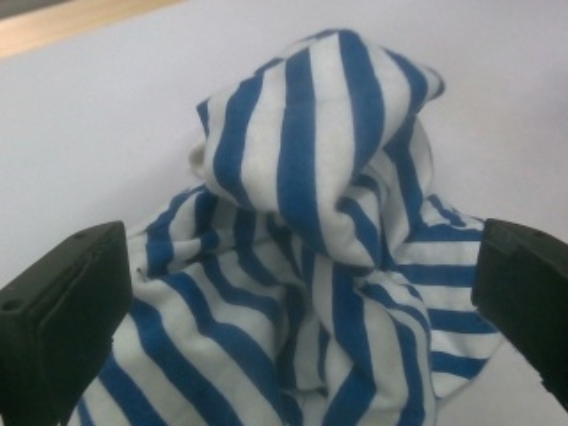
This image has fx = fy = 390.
At what distance from the camera does point (483, 47) appear, in centimeters? Digits only. -> 33.6
From this vantage point, how far off is point (496, 176), in centimeters? Digits only. -> 23.8
So how far away from us is point (39, 176) in this picture, in centimeters? Digits only. -> 20.0
Give me the direct distance from point (496, 176) to point (444, 222). I need it in centimeters. Digits only. -> 9.4
